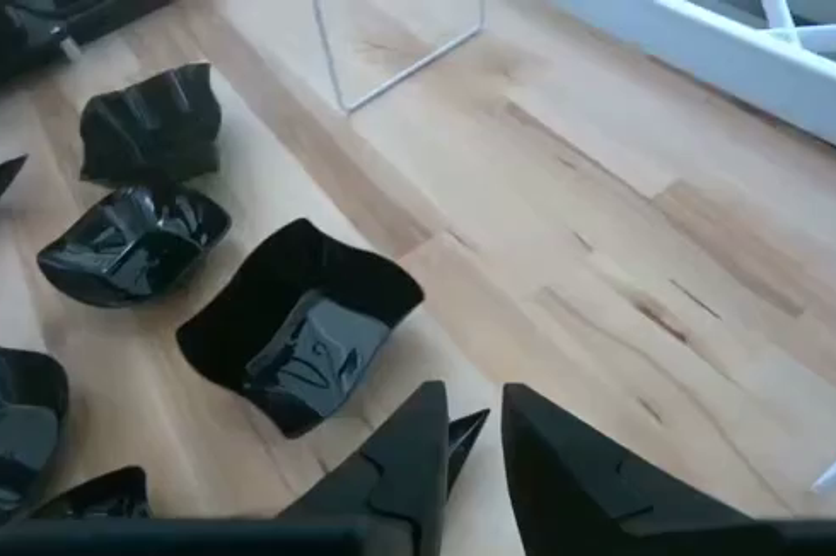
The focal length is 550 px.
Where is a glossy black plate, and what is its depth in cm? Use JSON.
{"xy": [282, 341], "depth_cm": 25.7}
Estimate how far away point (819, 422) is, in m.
0.217
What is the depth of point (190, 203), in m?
0.295
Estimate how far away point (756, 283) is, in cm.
25.2
